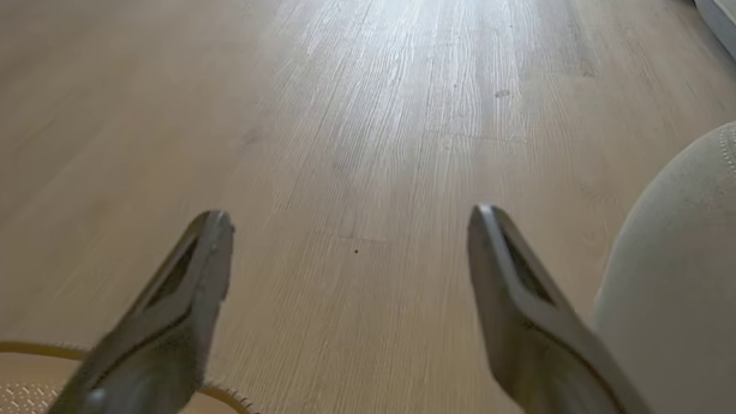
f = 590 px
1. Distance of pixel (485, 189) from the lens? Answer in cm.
Around 94.2 centimetres
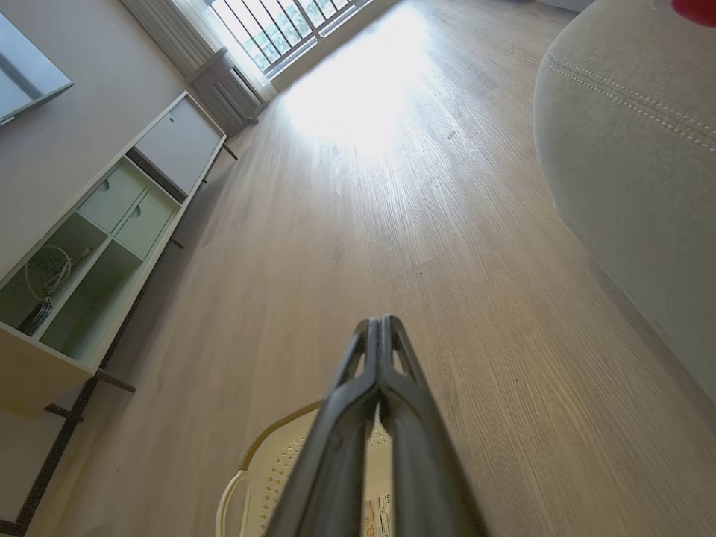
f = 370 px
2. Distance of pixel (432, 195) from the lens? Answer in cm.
Around 97.5 centimetres
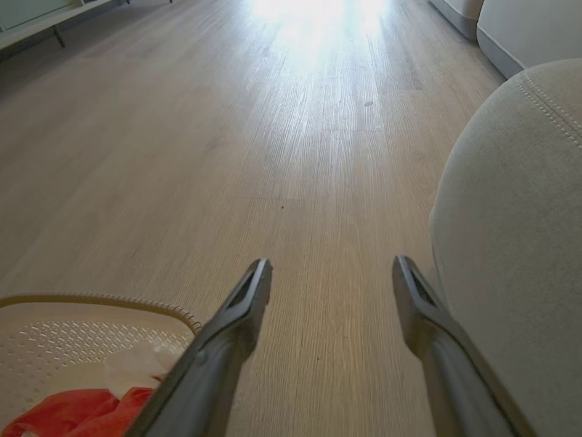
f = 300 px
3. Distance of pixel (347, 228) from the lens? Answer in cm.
Around 60.0 centimetres
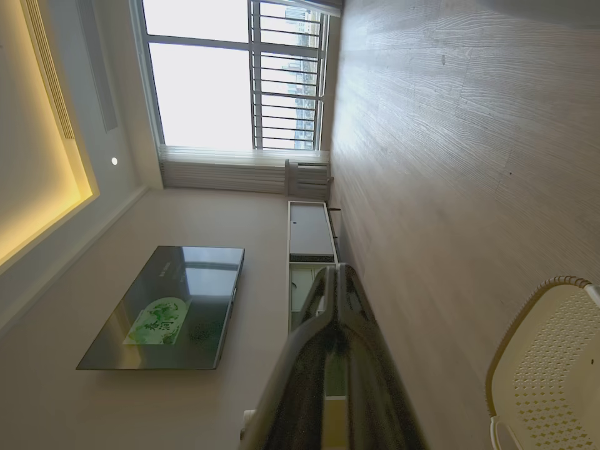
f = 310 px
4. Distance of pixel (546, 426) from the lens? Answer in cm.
Around 43.9 centimetres
